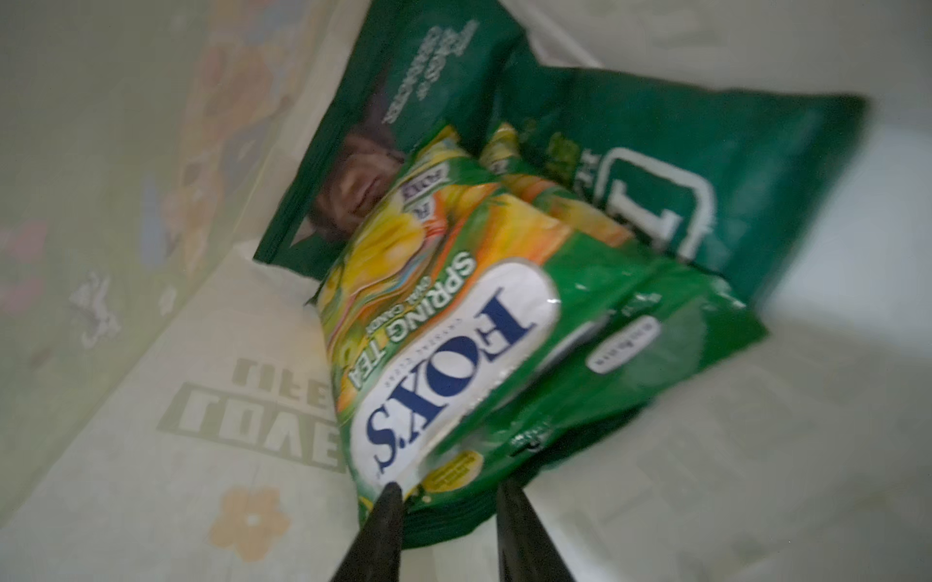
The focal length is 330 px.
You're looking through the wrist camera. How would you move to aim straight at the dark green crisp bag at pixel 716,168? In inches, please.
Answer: Right 3.8 inches, up 3.0 inches
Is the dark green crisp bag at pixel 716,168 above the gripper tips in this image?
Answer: Yes
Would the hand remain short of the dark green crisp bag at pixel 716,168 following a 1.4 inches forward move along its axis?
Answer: Yes
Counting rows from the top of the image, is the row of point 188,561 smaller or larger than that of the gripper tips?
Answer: Larger
